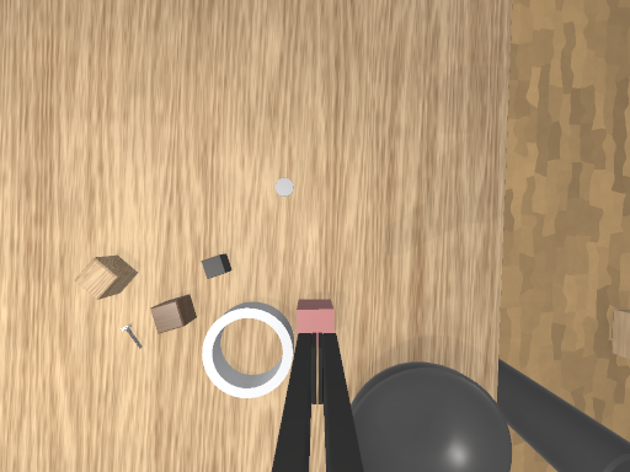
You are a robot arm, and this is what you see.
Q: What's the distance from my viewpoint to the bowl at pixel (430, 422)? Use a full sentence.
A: In camera coordinates, the bowl at pixel (430, 422) has a depth of 10.6 inches.
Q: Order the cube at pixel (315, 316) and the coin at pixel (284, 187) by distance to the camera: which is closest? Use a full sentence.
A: Checking the cube at pixel (315, 316) against the coin at pixel (284, 187), the one with less depth is the cube.
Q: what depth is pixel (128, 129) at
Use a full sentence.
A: The estimated depth of pixel (128, 129) from the camera is 10.5 inches.
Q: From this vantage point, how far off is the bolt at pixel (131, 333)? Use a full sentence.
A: From the viewpoint of this photo, the bolt at pixel (131, 333) is 10.3 inches away.
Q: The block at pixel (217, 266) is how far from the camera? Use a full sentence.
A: Measured from the camera, the block at pixel (217, 266) is 9.8 inches away.
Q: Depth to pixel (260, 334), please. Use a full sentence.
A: Pixel (260, 334) sits 10.6 inches from the camera.
